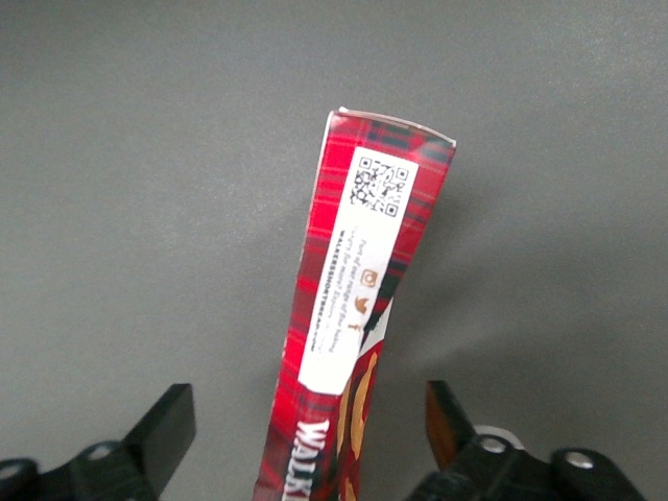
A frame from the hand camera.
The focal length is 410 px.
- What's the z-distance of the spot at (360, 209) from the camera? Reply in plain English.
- From where the picture was taken, the spot at (360, 209) is about 11.3 centimeters away.
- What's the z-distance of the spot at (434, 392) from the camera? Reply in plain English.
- From where the picture was taken, the spot at (434, 392) is about 13.5 centimeters away.
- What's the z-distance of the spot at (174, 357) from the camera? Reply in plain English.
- From where the picture was taken, the spot at (174, 357) is about 23.3 centimeters away.
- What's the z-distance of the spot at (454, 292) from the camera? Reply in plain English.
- From where the picture was taken, the spot at (454, 292) is about 21.6 centimeters away.
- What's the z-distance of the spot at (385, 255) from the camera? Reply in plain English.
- From where the picture was taken, the spot at (385, 255) is about 11.4 centimeters away.
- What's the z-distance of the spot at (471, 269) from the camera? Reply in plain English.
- From where the picture was taken, the spot at (471, 269) is about 21.5 centimeters away.
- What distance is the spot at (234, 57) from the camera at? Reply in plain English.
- The spot at (234, 57) lies at roughly 22.4 centimeters from the camera.
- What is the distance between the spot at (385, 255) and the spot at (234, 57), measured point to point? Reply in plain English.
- The Euclidean distance from the spot at (385, 255) to the spot at (234, 57) measures 17.1 centimeters.
